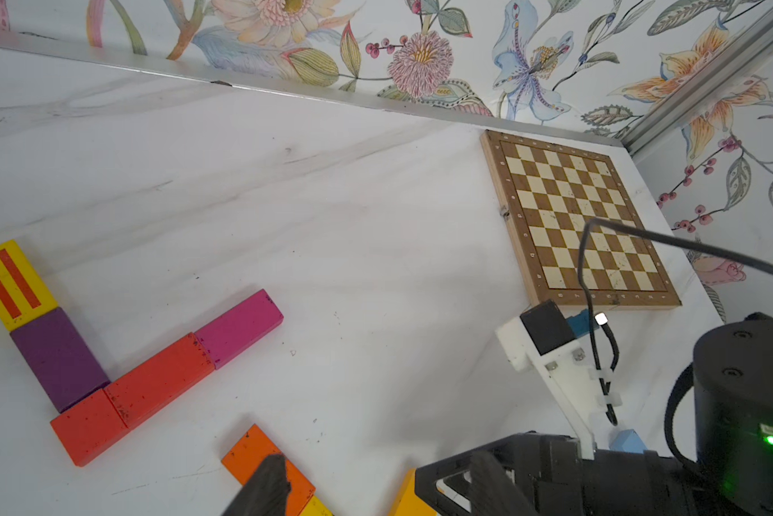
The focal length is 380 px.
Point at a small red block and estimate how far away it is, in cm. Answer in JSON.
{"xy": [87, 428], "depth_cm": 22.8}
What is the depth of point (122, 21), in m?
0.379
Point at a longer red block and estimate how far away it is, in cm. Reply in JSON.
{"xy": [160, 380], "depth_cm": 25.2}
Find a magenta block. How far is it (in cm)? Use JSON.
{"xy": [238, 327], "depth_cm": 28.5}
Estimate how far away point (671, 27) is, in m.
0.534
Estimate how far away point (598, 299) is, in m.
0.443
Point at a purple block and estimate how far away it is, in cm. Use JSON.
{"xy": [58, 357], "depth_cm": 23.9}
